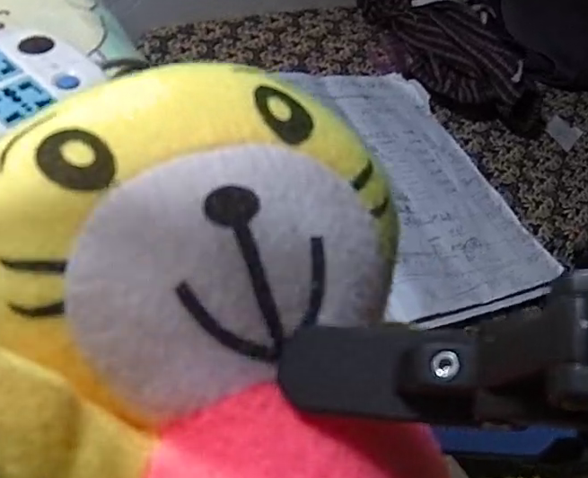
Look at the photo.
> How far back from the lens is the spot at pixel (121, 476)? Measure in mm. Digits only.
122
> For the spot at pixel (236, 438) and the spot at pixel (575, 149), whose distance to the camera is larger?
spot at pixel (575, 149)
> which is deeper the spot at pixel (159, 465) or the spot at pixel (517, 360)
spot at pixel (159, 465)
